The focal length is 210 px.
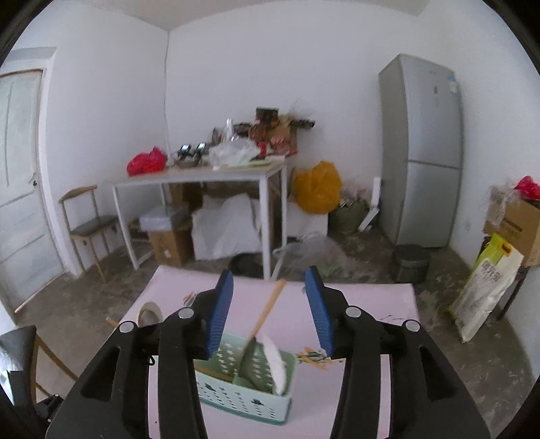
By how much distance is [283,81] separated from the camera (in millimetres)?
1750

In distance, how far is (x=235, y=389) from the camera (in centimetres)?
16.0

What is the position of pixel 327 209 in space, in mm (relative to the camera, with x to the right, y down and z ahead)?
(491, -113, 1652)

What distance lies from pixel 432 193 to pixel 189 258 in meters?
2.036

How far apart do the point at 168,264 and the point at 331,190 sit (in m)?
1.434

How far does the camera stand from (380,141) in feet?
5.699

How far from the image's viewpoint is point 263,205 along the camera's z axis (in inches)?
36.93

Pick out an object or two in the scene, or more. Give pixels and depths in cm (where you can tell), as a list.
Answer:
- caddy (243, 382)
- leaning chopstick (267, 311): 43.9 cm

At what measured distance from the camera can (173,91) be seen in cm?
202.6

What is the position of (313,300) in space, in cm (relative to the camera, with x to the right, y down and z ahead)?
(2.4, 4.0, 10.1)

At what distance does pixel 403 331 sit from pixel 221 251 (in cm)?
157.3

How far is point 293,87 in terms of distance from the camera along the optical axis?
1754mm

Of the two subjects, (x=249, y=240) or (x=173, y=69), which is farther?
(x=173, y=69)

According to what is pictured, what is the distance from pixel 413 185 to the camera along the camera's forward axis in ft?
4.276

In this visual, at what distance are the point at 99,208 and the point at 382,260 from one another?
2.483m

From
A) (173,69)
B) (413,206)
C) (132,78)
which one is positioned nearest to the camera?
(413,206)

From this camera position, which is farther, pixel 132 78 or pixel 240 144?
pixel 132 78

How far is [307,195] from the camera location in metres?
1.617
